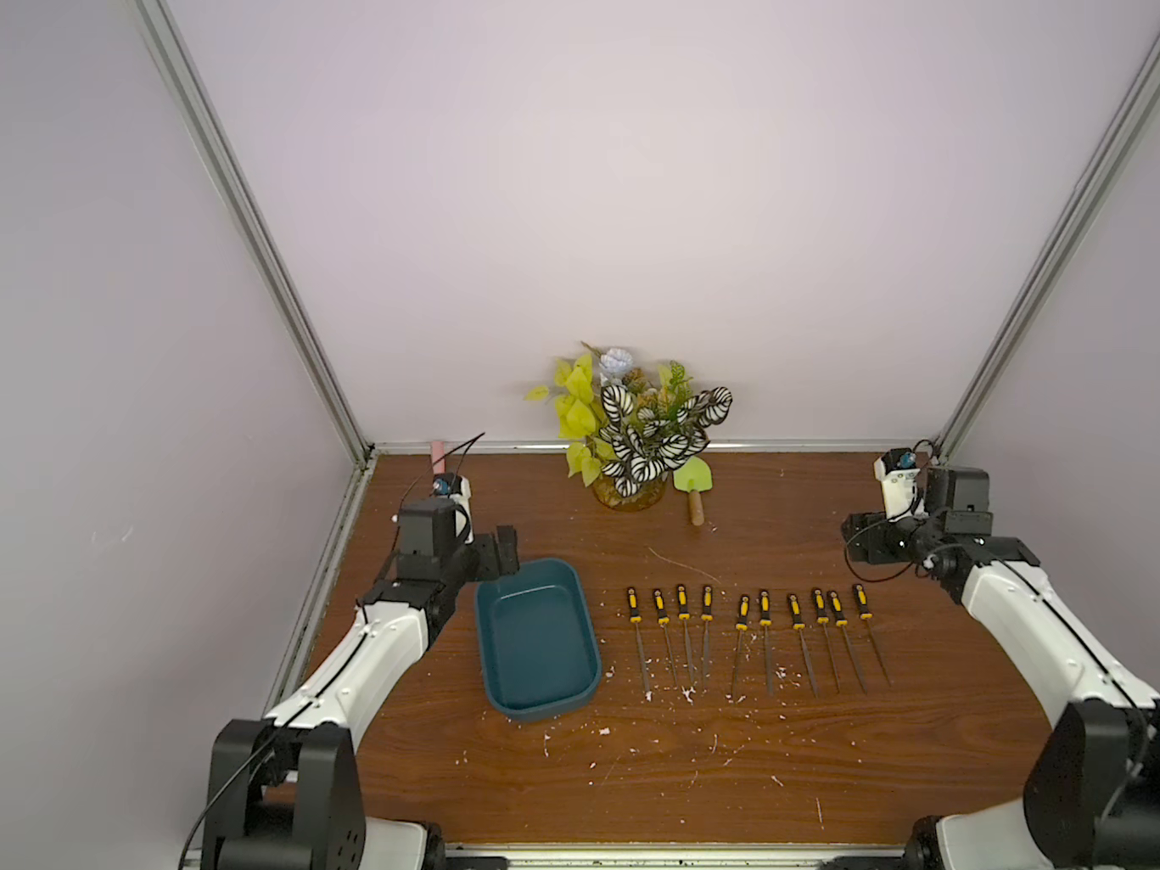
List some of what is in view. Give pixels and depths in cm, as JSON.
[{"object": "potted artificial plant", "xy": [624, 429], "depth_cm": 90.1}, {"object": "green trowel wooden handle", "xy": [696, 479], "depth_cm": 119.3}]
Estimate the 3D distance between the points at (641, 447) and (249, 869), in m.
0.645
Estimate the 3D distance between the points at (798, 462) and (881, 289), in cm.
36.1
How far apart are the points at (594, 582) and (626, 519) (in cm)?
14.8
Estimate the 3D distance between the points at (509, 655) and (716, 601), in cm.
34.6
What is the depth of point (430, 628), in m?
0.642
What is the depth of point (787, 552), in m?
1.098
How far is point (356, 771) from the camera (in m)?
0.461
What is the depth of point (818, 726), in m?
0.885
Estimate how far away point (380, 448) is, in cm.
128.9
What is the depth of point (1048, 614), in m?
0.531
